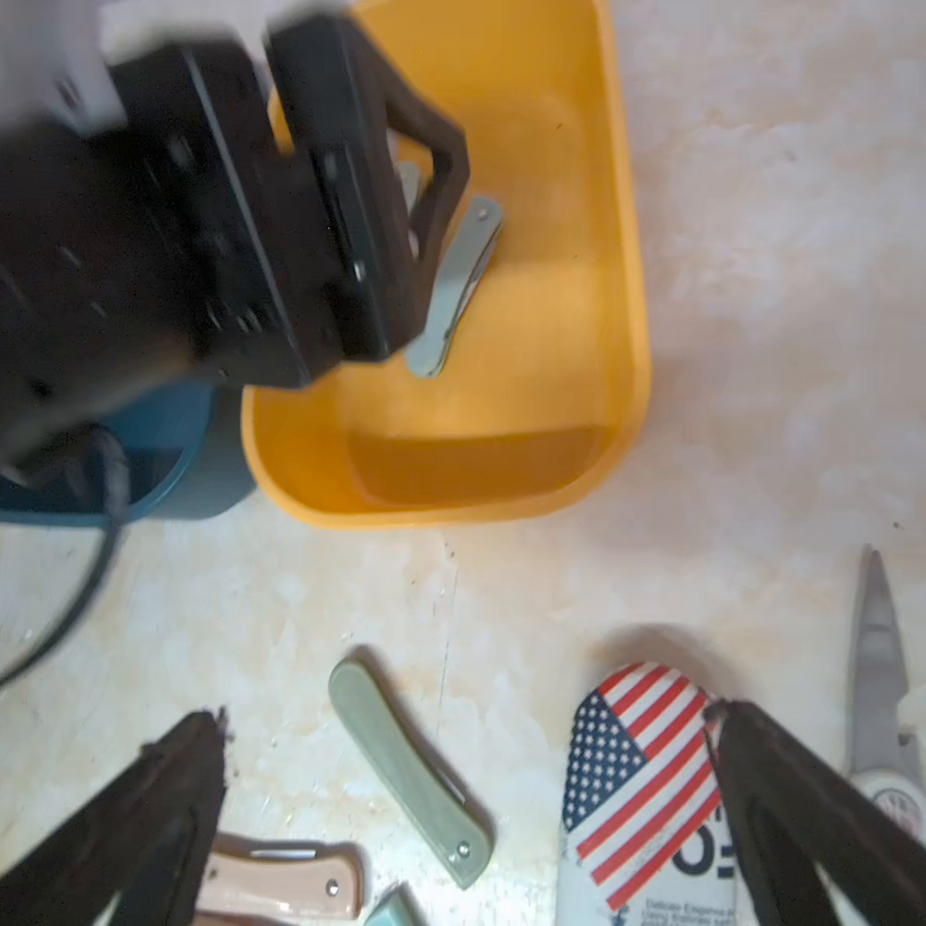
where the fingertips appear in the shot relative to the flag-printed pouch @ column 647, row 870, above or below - above
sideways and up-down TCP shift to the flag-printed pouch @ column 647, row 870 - right 6.2 centimetres, down 10.9 centimetres
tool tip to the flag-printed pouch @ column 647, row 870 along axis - 3.7 centimetres
